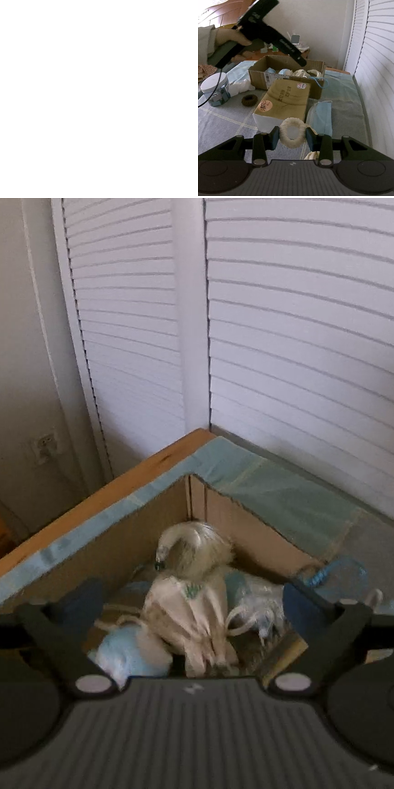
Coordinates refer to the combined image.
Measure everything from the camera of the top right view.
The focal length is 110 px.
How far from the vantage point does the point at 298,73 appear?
351 mm

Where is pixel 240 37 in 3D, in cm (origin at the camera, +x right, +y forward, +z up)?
(-10.1, 16.8, 11.5)

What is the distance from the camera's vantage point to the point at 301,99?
232 mm

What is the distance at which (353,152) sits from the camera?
0.060 metres

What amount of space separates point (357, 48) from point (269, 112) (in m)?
0.650

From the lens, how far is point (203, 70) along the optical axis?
0.607 m

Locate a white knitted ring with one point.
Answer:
(292,132)

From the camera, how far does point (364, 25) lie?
339 millimetres

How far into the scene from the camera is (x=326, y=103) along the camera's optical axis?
254mm

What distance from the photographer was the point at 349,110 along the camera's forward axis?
11.12 inches

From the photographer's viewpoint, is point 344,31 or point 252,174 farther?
point 344,31

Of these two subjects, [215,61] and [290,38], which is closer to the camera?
[215,61]

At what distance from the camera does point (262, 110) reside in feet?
0.669

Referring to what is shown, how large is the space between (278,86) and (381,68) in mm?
284

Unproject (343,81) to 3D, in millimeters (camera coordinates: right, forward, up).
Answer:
(183, 409, 66)

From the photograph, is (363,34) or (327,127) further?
(363,34)

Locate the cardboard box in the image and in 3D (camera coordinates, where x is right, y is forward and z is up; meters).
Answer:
(287, 70), at (-0.025, 0.352, 0.086)

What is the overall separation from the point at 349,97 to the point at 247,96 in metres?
0.310

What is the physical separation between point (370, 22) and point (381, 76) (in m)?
0.250

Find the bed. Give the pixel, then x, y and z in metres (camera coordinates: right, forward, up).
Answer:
(214, 120), at (-0.227, 0.247, -0.061)
